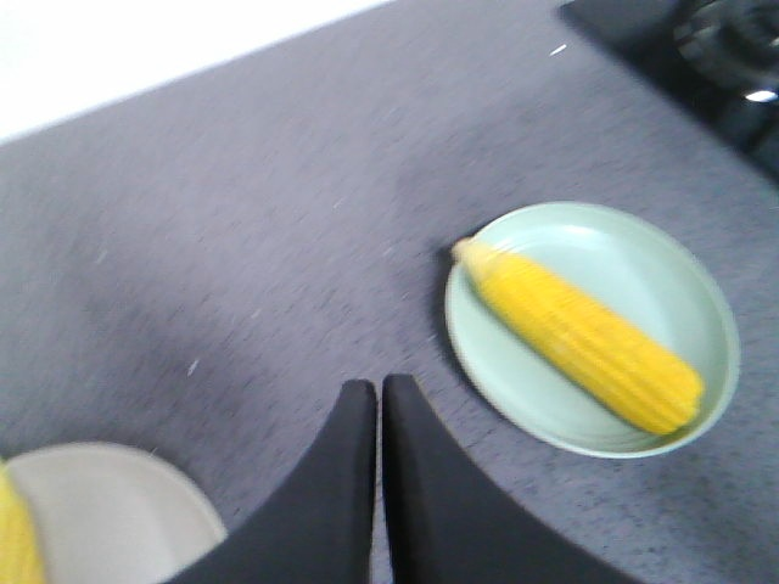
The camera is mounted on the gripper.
[request] What's the minimum gripper opening that fits around the cob seen at (637,377)? Round it. Reply in plain English.
[reply] The true width of the cob seen at (637,377) is 5 cm.
[request] For the black gas hob seen at (710,51) and the cob seen at (637,377), whose distance to the camera is larger? Reply in plain English.
[reply] In terms of distance to the camera, between the black gas hob seen at (710,51) and the cob seen at (637,377) the larger belongs to the black gas hob.
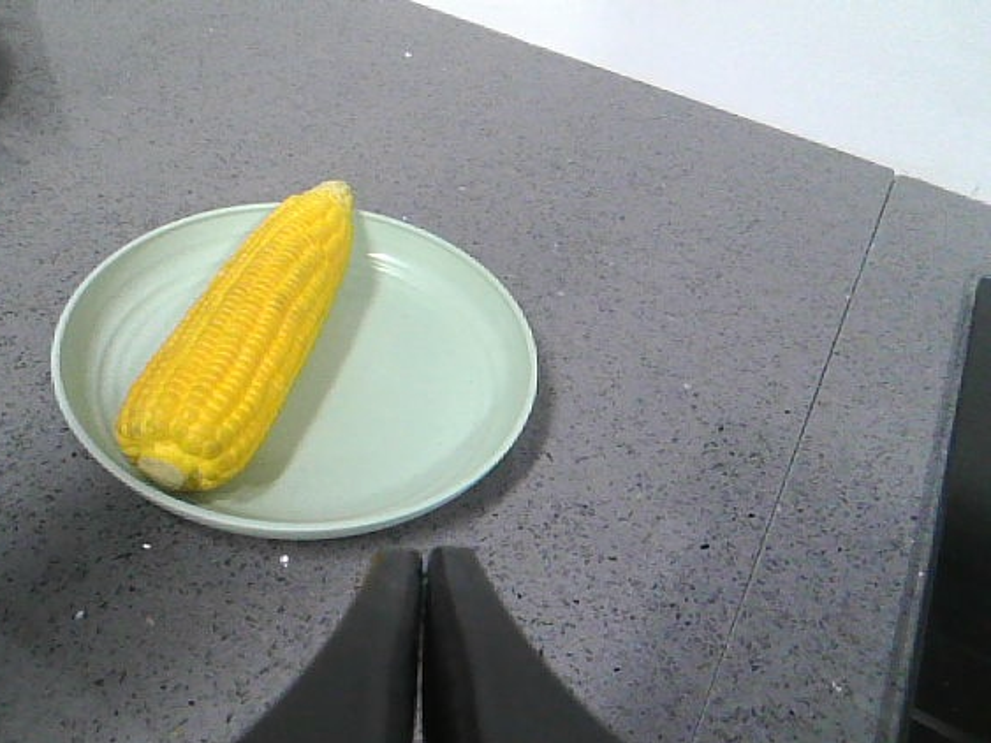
[request] For the green plate seen at (411,400) and the cob seen at (203,405), whose distance to the camera is larger? Reply in plain English.
[reply] In terms of distance to the camera, between the green plate seen at (411,400) and the cob seen at (203,405) the larger belongs to the green plate.
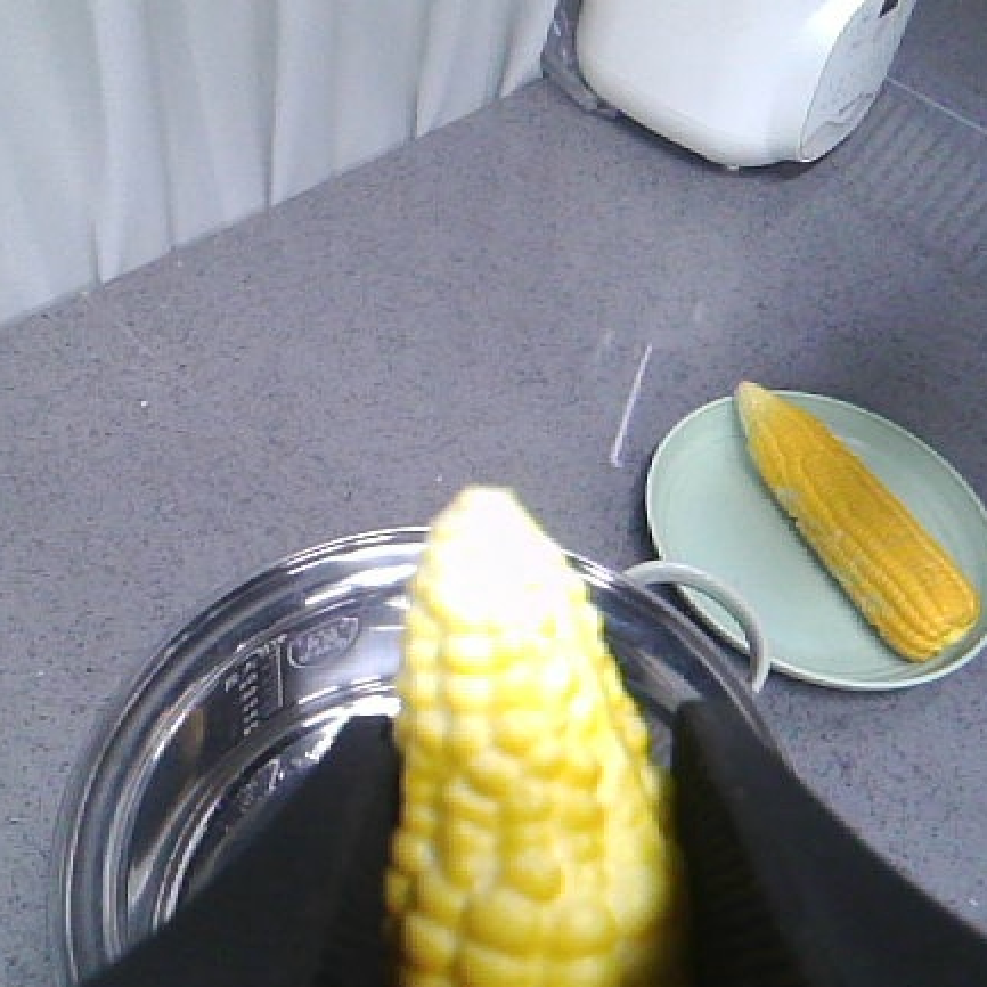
[request] For the corn seen at (892,568) and the white appliance seen at (746,80), whose distance to the camera is larger? Reply in plain English.
[reply] In terms of distance to the camera, between the corn seen at (892,568) and the white appliance seen at (746,80) the larger belongs to the white appliance.
